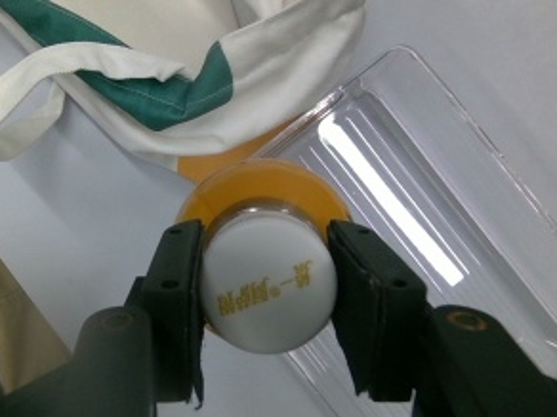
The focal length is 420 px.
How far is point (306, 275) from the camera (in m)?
0.087
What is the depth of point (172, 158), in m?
0.289
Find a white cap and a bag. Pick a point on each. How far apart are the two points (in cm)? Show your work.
White cap: at (266, 269), depth ≈ 8.7 cm
Bag: at (241, 69), depth ≈ 20.8 cm
Offset in the image plane ≈ 8.9 cm
Depth offset = 20.8 - 8.7 = 12.1 cm
Total distance = √(offset in the image plane² + depth offset²) = √(8.9² + 12.1²) = 15.0 cm
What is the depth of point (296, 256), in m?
0.087
